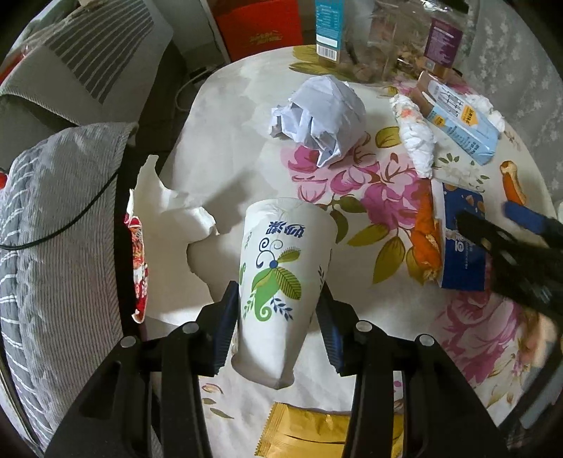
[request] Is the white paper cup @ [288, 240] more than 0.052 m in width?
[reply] no
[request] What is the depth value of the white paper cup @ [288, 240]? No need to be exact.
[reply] 9 cm
